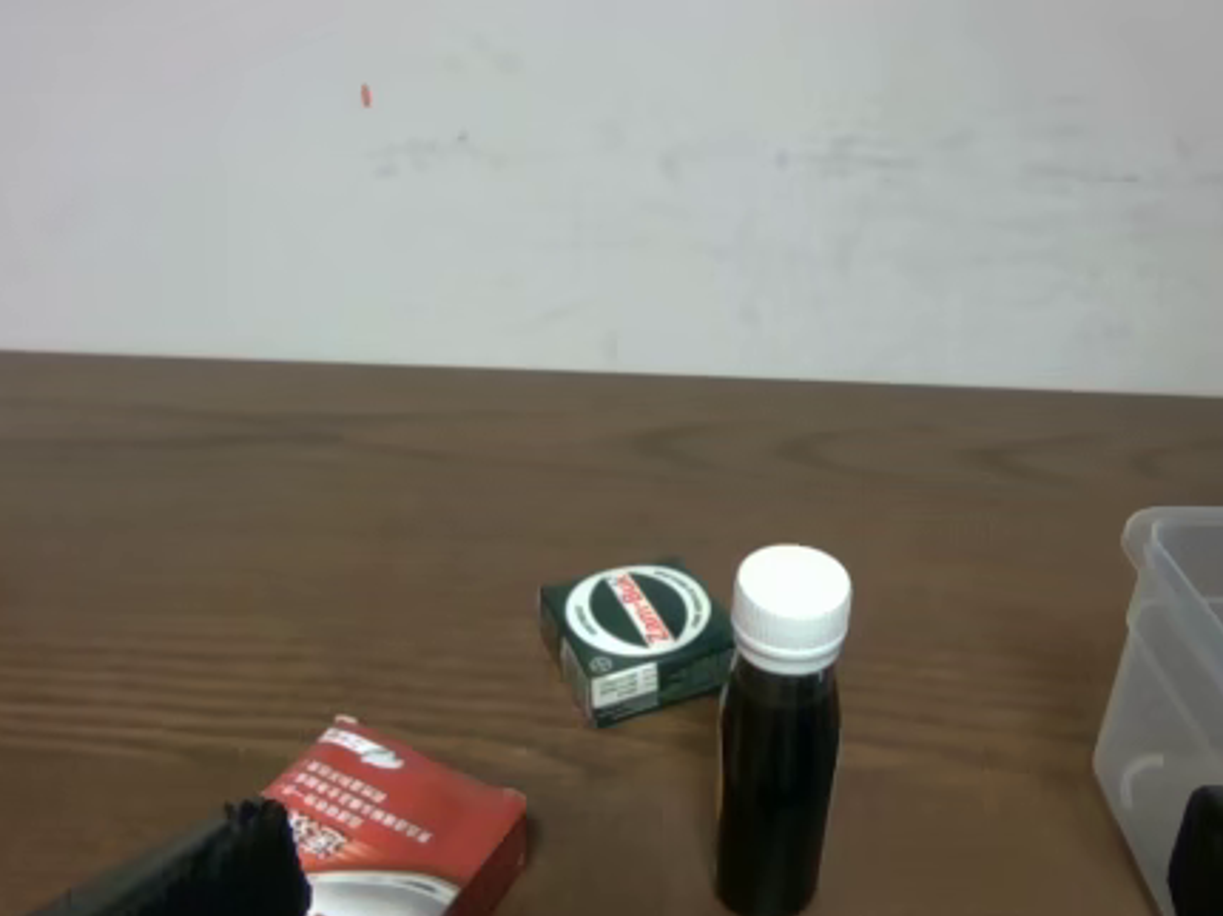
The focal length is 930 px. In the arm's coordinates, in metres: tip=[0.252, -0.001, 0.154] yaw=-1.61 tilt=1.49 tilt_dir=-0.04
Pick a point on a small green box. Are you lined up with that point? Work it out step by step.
Small green box: at (635, 627)
Spot straight below the gripper: below the picture
Offset right in the picture ≈ -0.021 m
Offset up in the picture ≈ 0.213 m
Picture right, in the arm's axes = (cos(yaw), sin(yaw)) = (cos(-1.61), sin(-1.61)) = (-0.039, -0.999)
Picture up, in the arm's axes = (-sin(yaw), cos(yaw)) = (0.999, -0.039)
Move = offset right · picture right + offset up · picture up = -0.021 · (-0.039, -0.999) + 0.213 · (0.999, -0.039) = (0.214, 0.013) m
Target = tip + move = (0.252, -0.001) + (0.214, 0.013) = (0.466, 0.012) m
Distance to move = √(0.214² + 0.013²) = 0.214 m
Lined up (within 0.02 m)? 0.214 ≥ 0.02, so no
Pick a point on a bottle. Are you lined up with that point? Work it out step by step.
Bottle: at (794, 593)
Spot straight below the gripper: below the picture
Offset right in the picture ≈ 0.023 m
Offset up in the picture ≈ 0.122 m
Picture right, in the arm's axes = (cos(yaw), sin(yaw)) = (cos(-1.61), sin(-1.61)) = (-0.039, -0.999)
Picture up, in the arm's axes = (-sin(yaw), cos(yaw)) = (0.999, -0.039)
Move = offset right · picture right + offset up · picture up = 0.023 · (-0.039, -0.999) + 0.122 · (0.999, -0.039) = (0.121, -0.028) m
Target = tip + move = (0.252, -0.001) + (0.121, -0.028) = (0.373, -0.029) m
Distance to move = √(0.121² + (-0.028)²) = 0.124 m
Lined up (within 0.02 m)? 0.124 ≥ 0.02, so no
